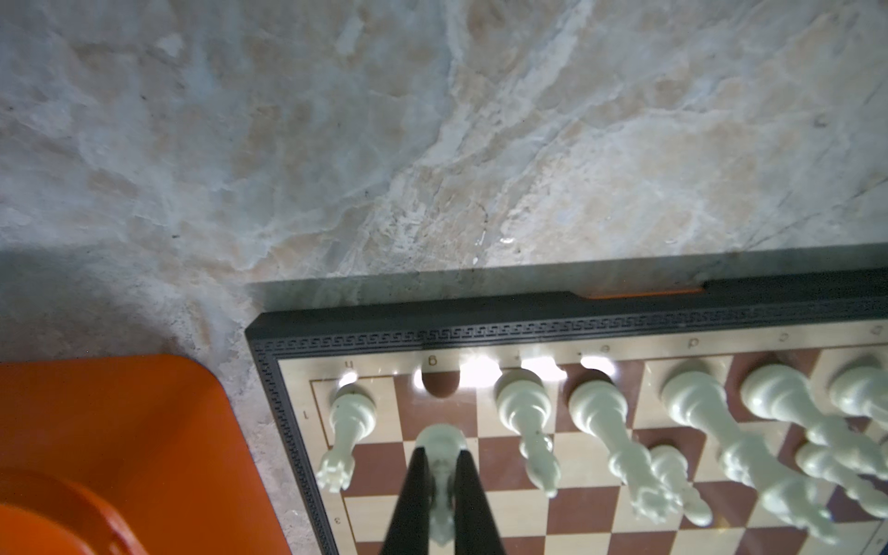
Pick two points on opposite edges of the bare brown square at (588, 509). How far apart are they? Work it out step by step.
Actual span ≈ 3.0 cm
Edge pixels: (548, 511), (615, 509)
Apparent span = √((615 - 548)² + (511 - 509)²) = 67 px
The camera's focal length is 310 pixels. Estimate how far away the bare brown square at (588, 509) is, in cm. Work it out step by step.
Distance from the camera = focal length × actual span / apparent span = 310 × 3.0 / 67 = 13.9 cm
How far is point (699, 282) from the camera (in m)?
0.117
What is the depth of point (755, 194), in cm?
10.5
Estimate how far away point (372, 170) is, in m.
0.105
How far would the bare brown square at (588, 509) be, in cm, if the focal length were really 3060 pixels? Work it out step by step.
Distance from the camera = focal length × actual span / apparent span = 3060 × 3.0 / 67 = 137.0 cm
